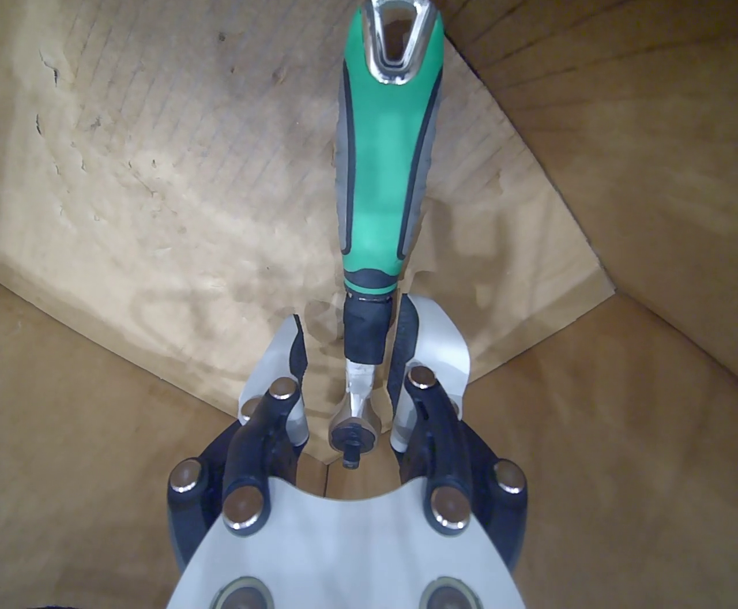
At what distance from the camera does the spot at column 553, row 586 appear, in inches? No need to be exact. 3
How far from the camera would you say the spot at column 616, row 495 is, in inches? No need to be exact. 3
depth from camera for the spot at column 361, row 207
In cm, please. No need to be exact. 8
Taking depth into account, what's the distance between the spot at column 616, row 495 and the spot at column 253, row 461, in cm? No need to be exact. 12
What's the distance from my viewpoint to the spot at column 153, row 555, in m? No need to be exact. 0.12
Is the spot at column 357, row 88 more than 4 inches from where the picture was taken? nope
